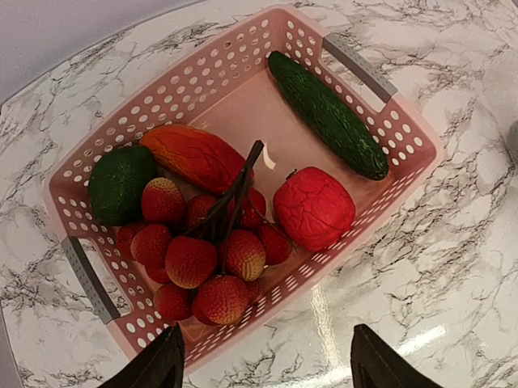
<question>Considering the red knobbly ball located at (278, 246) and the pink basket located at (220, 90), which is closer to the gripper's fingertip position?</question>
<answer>The red knobbly ball.</answer>
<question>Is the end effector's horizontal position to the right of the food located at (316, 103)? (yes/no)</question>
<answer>No.</answer>
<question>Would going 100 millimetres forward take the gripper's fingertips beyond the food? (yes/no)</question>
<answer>No.</answer>
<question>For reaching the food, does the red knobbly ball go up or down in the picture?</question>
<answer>Up.</answer>
